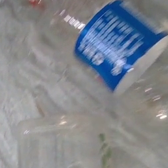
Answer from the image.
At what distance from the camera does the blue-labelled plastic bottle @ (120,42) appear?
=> Around 16.1 centimetres.
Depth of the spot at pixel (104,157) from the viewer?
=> Around 20.6 centimetres.
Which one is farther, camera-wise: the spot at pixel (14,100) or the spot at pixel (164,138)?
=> The spot at pixel (14,100).
